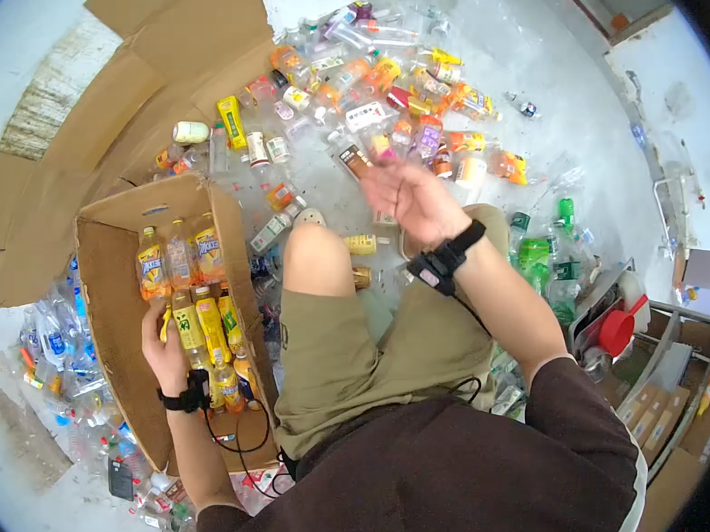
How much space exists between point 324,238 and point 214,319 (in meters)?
0.455

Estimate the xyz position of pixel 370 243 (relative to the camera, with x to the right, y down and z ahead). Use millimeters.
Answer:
(42, -61, 772)

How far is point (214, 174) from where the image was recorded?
741mm

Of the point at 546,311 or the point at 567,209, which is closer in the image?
the point at 546,311

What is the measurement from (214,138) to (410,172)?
2.365ft

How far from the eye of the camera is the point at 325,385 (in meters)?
0.377

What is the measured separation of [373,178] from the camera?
1.158 ft

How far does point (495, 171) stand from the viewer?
31.21 inches

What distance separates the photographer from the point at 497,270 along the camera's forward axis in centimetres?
28.9

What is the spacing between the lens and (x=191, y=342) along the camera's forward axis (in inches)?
24.46

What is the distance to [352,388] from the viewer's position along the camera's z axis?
0.389m

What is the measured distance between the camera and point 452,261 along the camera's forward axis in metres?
0.313

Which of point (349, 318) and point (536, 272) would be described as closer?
point (349, 318)

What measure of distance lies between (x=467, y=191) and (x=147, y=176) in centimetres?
101.1

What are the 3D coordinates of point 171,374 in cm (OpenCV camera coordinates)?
(-26.1, 15.9, 31.5)

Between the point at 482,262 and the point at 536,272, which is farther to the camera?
the point at 536,272

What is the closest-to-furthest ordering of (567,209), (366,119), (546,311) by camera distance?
1. (546,311)
2. (366,119)
3. (567,209)

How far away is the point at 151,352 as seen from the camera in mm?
308

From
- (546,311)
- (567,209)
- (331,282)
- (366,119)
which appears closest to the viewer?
(546,311)

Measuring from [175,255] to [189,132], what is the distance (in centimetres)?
37.8

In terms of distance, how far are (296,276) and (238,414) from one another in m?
0.560

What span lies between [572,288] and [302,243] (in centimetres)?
101.0

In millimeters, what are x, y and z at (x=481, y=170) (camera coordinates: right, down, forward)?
(390, -287, 752)
